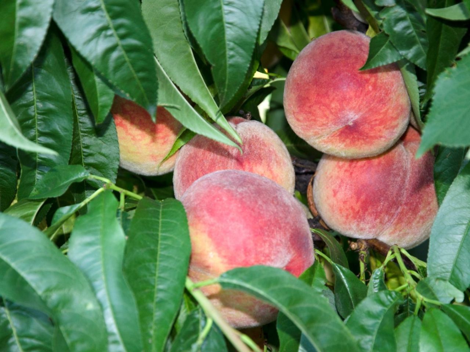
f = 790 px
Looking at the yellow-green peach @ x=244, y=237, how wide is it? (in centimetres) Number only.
8.2
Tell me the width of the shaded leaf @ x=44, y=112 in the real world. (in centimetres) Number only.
3.2
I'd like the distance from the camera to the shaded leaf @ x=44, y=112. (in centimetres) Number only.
44.1
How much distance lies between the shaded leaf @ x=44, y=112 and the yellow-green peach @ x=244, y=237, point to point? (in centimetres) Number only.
13.5
